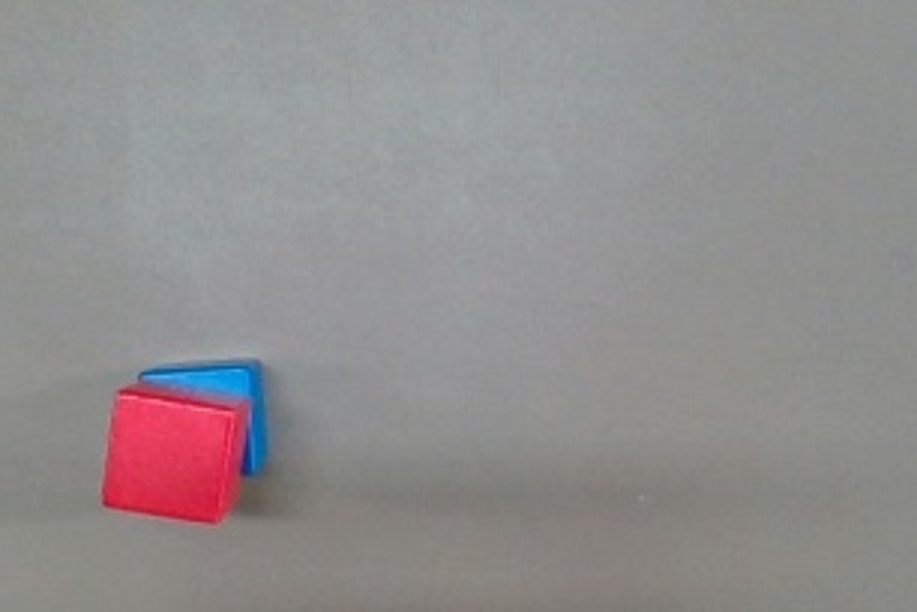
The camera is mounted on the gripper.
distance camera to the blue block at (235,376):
515 millimetres.
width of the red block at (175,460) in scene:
52 millimetres.
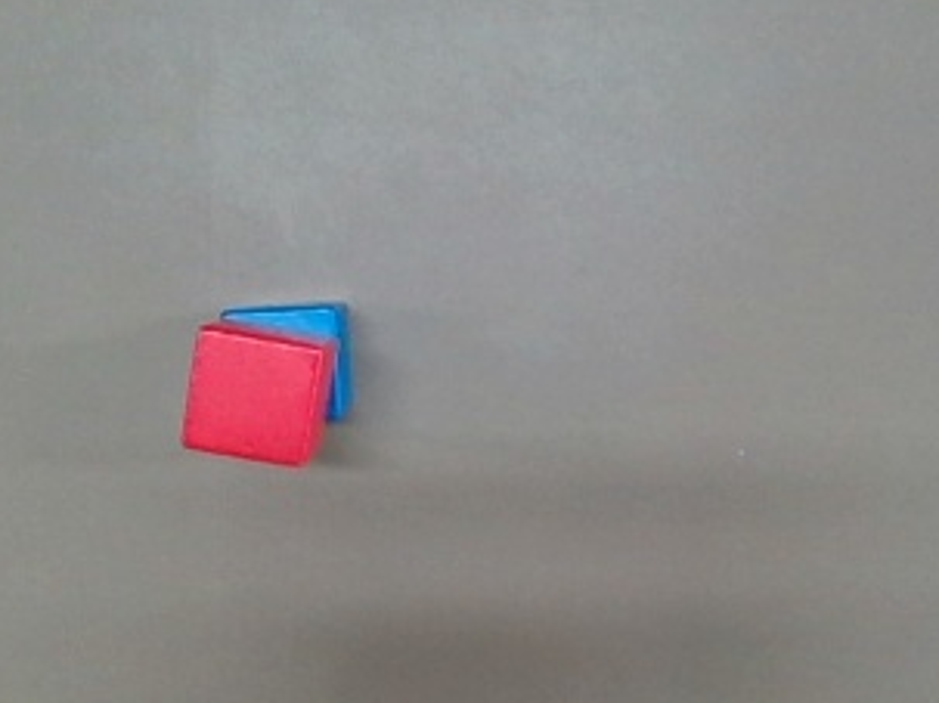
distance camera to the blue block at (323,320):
511 millimetres.
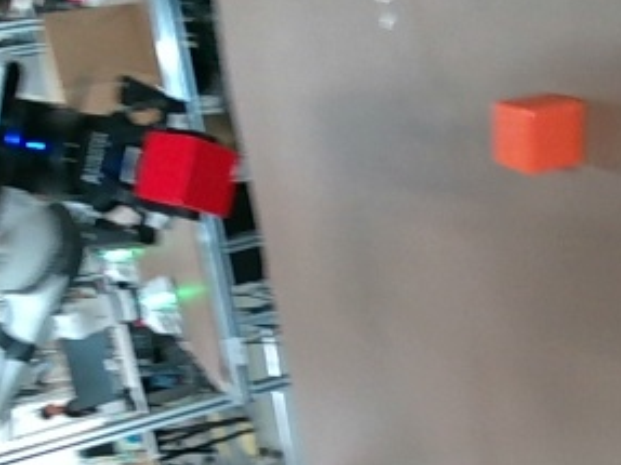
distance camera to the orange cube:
622 millimetres.
